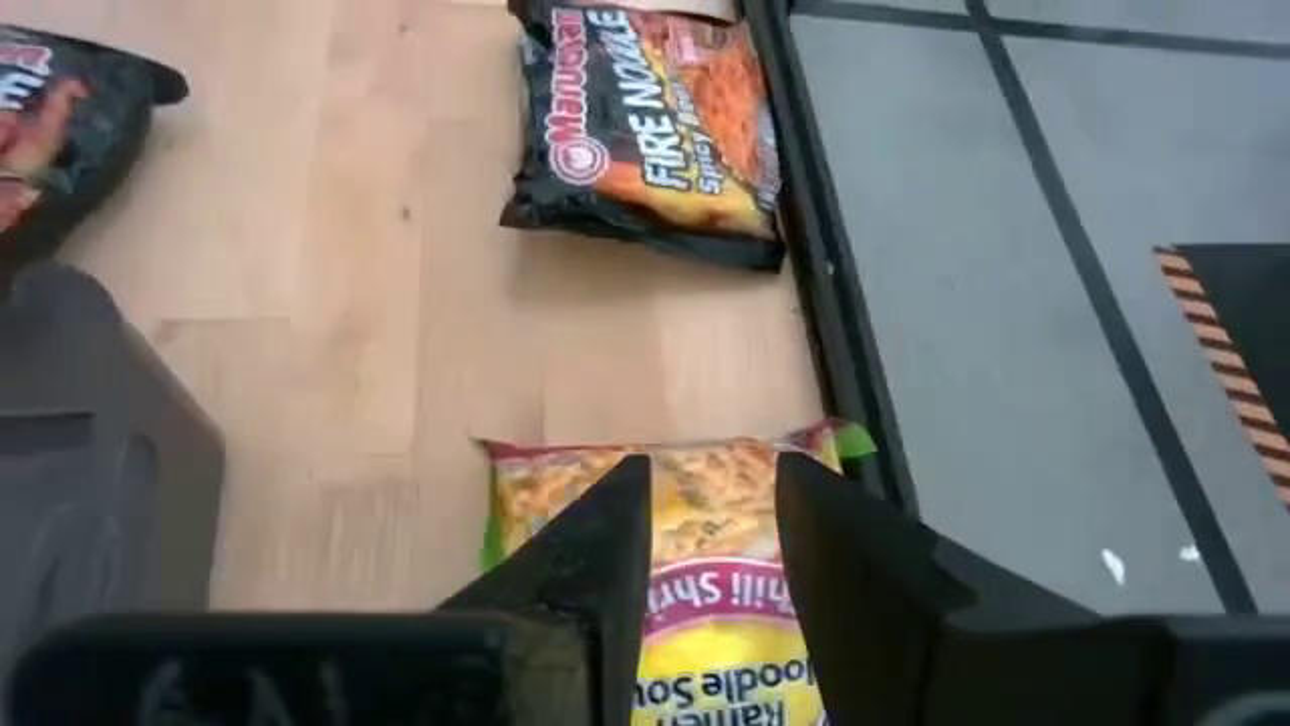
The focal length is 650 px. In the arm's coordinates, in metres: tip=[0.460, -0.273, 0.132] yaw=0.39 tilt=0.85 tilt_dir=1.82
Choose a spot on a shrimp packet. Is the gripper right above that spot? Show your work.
Shrimp packet: at (704, 485)
Where the gripper would land: (614, 594)
Error right in the picture ~ 0.023 m
Error up in the picture ~ 0.029 m
Picture right, in the arm's axes = (cos(yaw), sin(yaw)) = (cos(0.39), sin(0.39)) = (0.925, 0.380)
Picture up, in the arm's axes = (-sin(yaw), cos(yaw)) = (-0.380, 0.925)
Move = error right * picture right + error up * picture up = 0.023 * (0.925, 0.380) + 0.029 * (-0.380, 0.925) = (0.010, 0.036) m
Goal = tip + move = (0.460, -0.273) + (0.010, 0.036) = (0.470, -0.237) m
Length of the move = sqrt(0.010**2 + 0.036**2) = 0.037 m
Lined up (within 0.02 m)? 0.037 >= 0.02, so no
